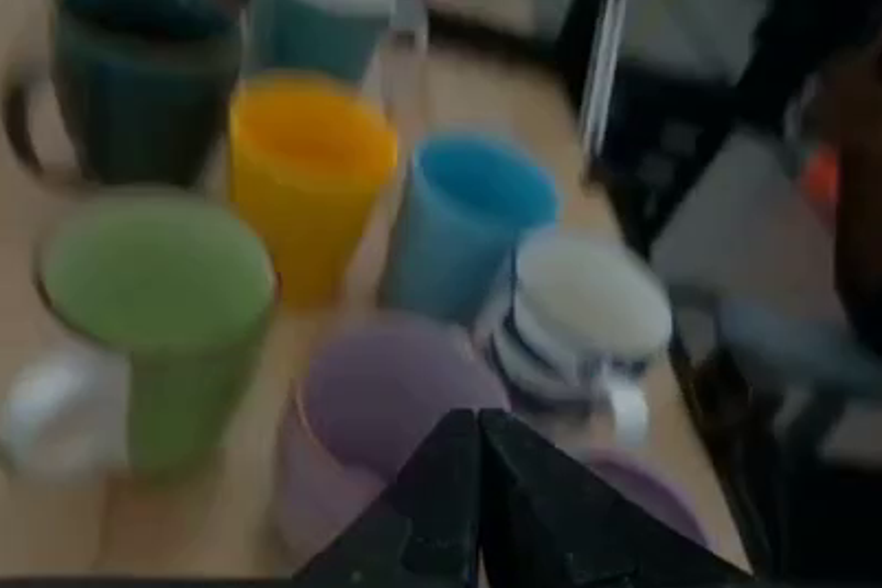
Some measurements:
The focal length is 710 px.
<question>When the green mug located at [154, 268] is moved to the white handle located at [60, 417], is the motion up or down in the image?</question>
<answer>down</answer>
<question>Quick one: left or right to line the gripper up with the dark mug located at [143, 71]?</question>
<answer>left</answer>
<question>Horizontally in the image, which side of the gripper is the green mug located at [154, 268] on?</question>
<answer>left</answer>
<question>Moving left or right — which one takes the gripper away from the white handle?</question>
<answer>right</answer>
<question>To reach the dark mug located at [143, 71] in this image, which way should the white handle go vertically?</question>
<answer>up</answer>
